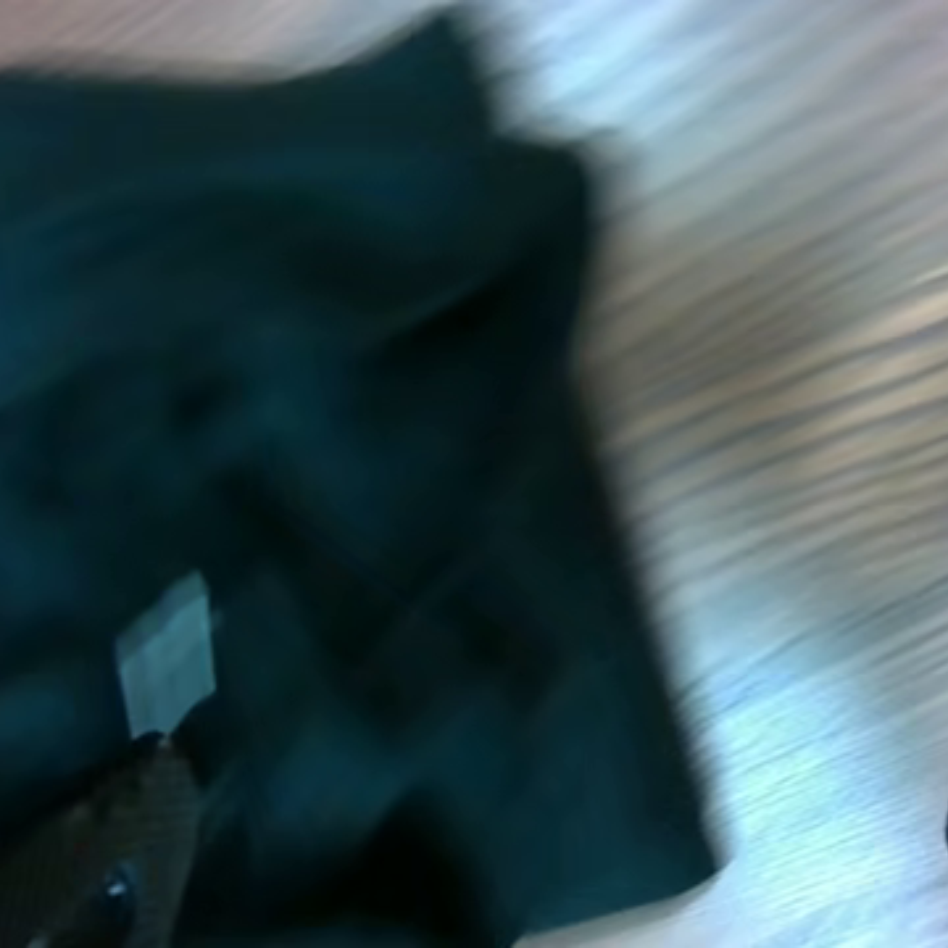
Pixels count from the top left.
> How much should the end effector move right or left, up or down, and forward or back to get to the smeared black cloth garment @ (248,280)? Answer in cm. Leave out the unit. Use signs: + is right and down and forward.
[-8.4, -2.4, +14.8]
